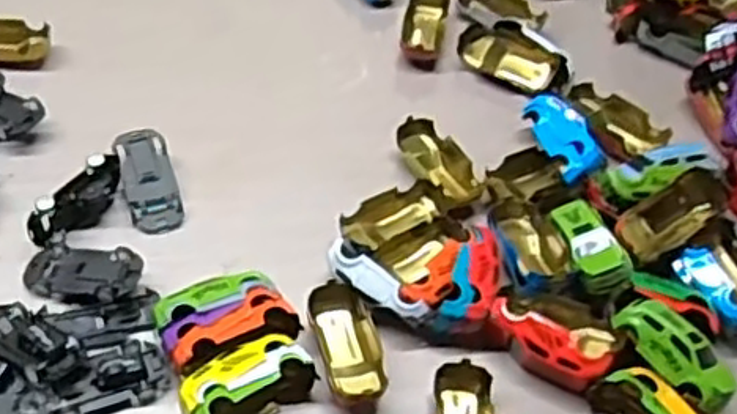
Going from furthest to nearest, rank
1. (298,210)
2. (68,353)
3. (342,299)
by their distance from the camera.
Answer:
(298,210) > (342,299) > (68,353)

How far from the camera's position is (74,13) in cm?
61.7

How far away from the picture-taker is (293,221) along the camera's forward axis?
20.50 inches

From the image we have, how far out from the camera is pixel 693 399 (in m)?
0.444

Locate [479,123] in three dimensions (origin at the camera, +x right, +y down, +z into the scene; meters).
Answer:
(0.067, -0.051, 0.578)

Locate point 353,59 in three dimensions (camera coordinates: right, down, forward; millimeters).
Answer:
(-12, -98, 615)

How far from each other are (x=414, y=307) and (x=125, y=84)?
257 mm

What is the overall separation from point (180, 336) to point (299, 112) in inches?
8.09

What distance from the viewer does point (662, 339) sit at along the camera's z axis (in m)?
0.454

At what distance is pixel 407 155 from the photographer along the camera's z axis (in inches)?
21.44

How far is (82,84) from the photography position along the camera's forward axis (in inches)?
22.59

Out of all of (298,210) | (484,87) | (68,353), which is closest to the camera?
(68,353)

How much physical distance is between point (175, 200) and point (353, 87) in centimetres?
15.3

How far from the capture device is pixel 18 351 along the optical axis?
0.422m

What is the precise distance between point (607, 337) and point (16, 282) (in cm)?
30.8

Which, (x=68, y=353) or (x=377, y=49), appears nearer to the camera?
(x=68, y=353)

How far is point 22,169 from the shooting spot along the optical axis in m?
0.516

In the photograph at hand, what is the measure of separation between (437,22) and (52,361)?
0.366 meters

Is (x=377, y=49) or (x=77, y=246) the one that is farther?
(x=377, y=49)

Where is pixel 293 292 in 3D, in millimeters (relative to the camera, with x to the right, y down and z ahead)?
(-40, 45, 471)

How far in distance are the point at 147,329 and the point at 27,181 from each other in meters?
0.131

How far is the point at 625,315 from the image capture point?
46.3 cm
